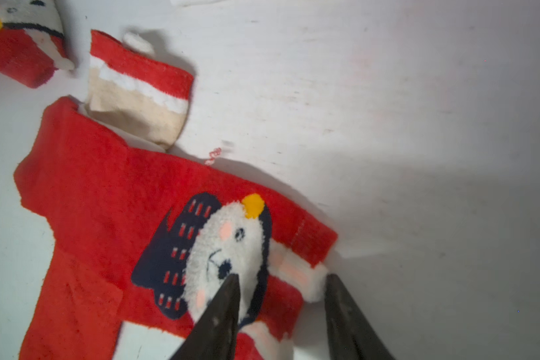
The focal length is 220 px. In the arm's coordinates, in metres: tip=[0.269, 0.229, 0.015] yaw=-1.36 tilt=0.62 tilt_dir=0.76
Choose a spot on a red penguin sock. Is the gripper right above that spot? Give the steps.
Red penguin sock: pixel (33, 55)
Where the gripper would land: (281, 284)
Gap right in the image ≈ -0.171 m
Gap up in the image ≈ 0.116 m
Image right, in the arm's axes = (cos(yaw), sin(yaw)) = (cos(-1.36), sin(-1.36)) = (0.209, -0.978)
Image up, in the arm's axes = (-sin(yaw), cos(yaw)) = (0.978, 0.209)
Move = gap right × image right + gap up × image up = -0.171 × (0.209, -0.978) + 0.116 × (0.978, 0.209) = (0.078, 0.191) m
New position = tip + move = (0.269, 0.229) + (0.078, 0.191) = (0.347, 0.420) m
Length of the move = √(0.078² + 0.191²) = 0.206 m
Lined up (within 0.02 m)? 0.206 ≥ 0.02, so no
